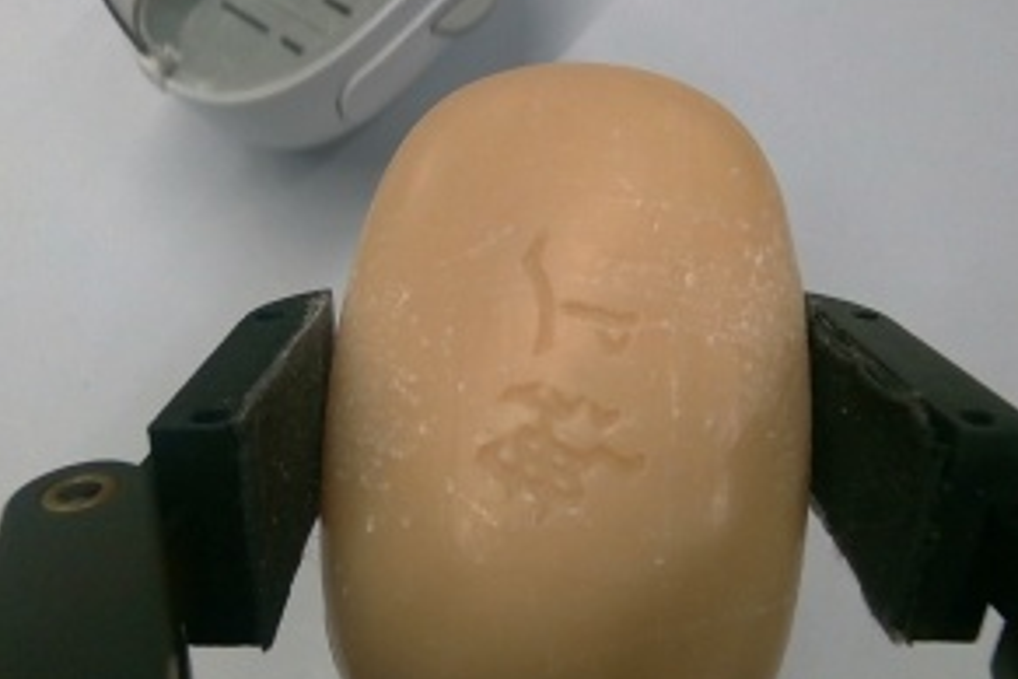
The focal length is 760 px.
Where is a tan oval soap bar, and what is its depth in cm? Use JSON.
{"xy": [568, 425], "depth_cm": 7.4}
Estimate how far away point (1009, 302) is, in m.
0.206
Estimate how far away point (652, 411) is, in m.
0.075
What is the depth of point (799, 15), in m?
0.234
